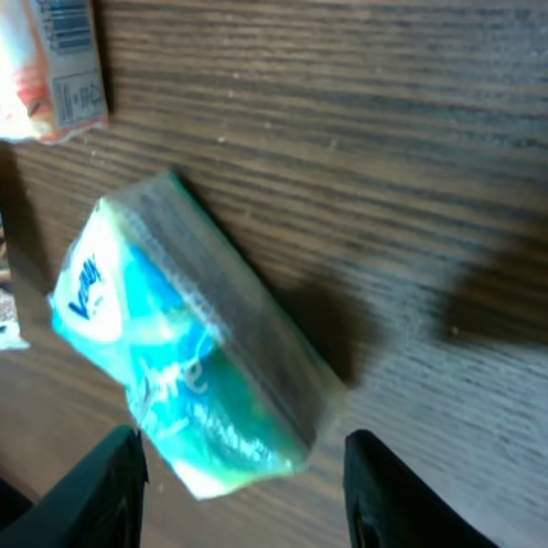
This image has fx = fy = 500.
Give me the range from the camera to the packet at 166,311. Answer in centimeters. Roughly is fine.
11 cm

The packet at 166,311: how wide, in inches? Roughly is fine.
2 in

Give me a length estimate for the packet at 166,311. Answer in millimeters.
71 mm

